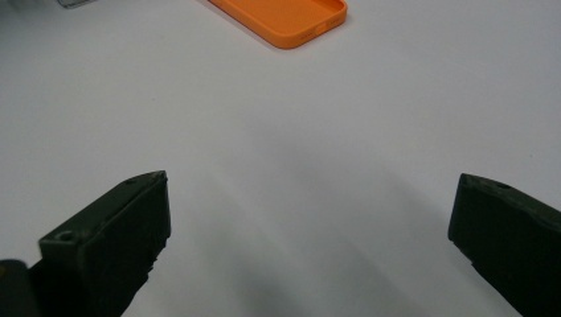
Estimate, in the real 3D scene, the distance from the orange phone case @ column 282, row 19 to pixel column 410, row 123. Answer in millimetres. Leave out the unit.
135
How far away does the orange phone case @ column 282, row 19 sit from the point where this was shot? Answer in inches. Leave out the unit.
9
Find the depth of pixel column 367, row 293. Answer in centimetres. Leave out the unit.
12
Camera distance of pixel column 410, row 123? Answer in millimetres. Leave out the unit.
166
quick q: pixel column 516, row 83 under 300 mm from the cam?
Yes.
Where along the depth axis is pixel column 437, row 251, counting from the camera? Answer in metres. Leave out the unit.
0.12
